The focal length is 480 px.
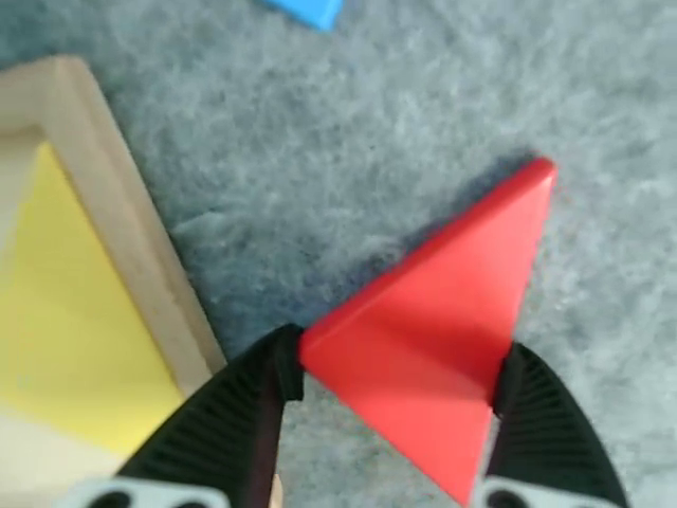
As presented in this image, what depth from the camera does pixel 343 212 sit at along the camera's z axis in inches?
4.01

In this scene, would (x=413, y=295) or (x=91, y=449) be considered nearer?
(x=413, y=295)

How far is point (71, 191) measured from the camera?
0.300 feet

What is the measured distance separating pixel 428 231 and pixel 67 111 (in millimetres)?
73

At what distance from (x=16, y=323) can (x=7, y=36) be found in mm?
58

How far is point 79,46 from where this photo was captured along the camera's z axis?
9.0cm

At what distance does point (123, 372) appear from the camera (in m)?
0.109

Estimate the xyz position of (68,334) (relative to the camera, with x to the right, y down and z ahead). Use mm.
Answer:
(-62, 18, 105)

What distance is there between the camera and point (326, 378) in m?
0.110

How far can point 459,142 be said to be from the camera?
95mm

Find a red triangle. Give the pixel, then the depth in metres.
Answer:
[435,319], 0.104 metres

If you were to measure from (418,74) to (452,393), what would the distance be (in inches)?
2.83

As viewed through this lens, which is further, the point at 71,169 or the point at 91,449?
the point at 91,449

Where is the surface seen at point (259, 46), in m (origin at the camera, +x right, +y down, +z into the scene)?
(-0.017, -0.039, 0.089)

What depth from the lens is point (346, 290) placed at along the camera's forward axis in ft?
0.360

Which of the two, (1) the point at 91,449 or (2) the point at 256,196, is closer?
(2) the point at 256,196

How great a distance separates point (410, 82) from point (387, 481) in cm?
10.7

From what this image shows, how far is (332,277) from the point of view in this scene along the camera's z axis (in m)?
0.108
